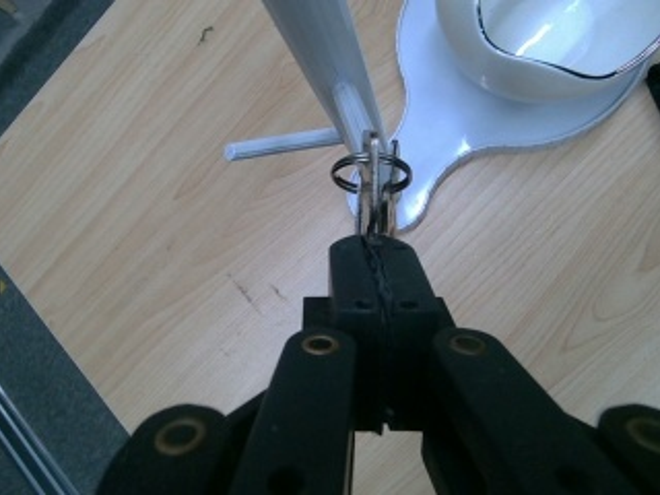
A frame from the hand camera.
Please report the distance between the lens and the surface at x=442, y=104. I need it in cm. No need to be exact.
Answer: ~32 cm
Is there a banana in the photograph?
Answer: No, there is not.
Out of the surface at x=298, y=273 and the surface at x=25, y=203, which one is the farther away?
Answer: The surface at x=25, y=203
Need depth of the short peg seen at x=357, y=110 from the camera. I need it in cm. No need to be exact.
Answer: ~13 cm
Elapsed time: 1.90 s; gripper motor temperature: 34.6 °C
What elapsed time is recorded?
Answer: 1.90 s
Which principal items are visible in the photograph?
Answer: Black gripper, metal ring, pale stand with pegs, white cup-like vessel, white dish, wooden tabletop
Say the depth of the surface at x=147, y=234. I need it in cm. No need to be exact.
Answer: ~37 cm
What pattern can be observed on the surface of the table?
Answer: The tabletop displays a light wood-grain pattern.
